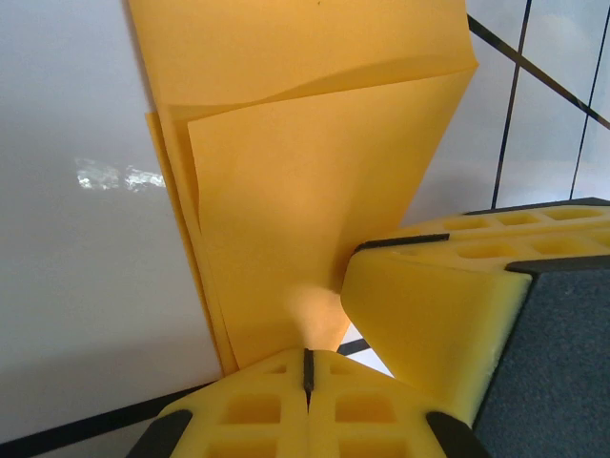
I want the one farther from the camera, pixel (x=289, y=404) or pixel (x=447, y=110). Pixel (x=447, y=110).
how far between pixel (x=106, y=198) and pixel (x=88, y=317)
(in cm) 2.0 cm.
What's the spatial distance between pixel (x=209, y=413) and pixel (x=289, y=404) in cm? 1.4 cm.
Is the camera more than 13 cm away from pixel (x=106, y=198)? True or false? False.
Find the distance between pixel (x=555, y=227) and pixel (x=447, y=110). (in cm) 4.7 cm.
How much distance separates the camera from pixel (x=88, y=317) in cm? 6.2 cm.
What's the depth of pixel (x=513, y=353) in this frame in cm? 6.3 cm.
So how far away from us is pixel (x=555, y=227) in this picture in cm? 8.1 cm.
